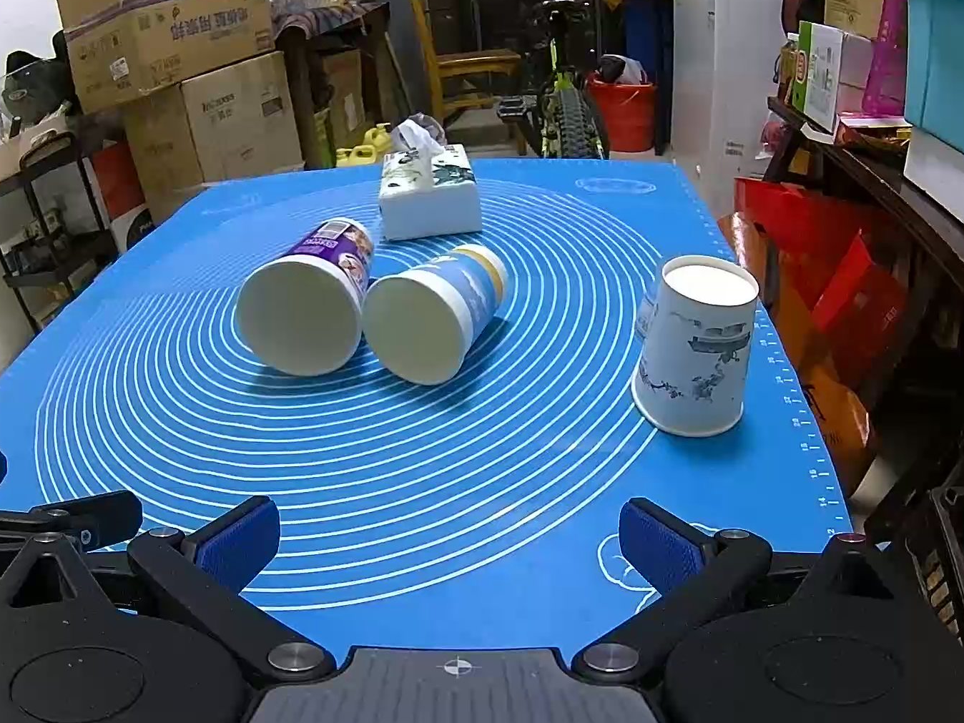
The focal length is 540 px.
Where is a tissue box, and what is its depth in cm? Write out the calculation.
Position in the image: (430, 194)
Edge pixels: (379, 184), (474, 173)
Span in the image = sqrt((474 - 379)^2 + (184 - 173)^2) = 96 px
Real span ≈ 8.7 cm
Depth = focal length * real span / span in the image = 540 * 8.7 / 96 = 48.9 cm
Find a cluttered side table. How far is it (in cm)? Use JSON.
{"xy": [889, 198], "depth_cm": 54.3}
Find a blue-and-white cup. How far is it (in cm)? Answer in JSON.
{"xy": [430, 320], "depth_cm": 29.6}
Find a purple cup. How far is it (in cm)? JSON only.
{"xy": [310, 305], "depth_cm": 31.2}
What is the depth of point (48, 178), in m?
1.04
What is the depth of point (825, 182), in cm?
95.9
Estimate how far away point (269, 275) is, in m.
0.30
